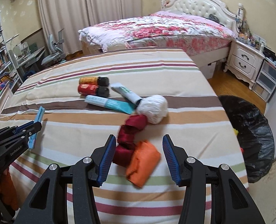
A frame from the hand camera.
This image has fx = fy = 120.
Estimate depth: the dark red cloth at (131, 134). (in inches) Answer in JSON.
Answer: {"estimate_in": 5.5}
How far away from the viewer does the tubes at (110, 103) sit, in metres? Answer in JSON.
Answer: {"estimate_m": 0.201}
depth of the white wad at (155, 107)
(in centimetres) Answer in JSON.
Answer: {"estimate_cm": 15.3}
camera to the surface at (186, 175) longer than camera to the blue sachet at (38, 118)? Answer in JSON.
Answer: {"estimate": false}
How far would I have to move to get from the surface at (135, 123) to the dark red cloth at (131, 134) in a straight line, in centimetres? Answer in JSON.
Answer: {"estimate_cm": 1.5}
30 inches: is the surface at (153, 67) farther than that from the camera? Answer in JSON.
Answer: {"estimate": false}
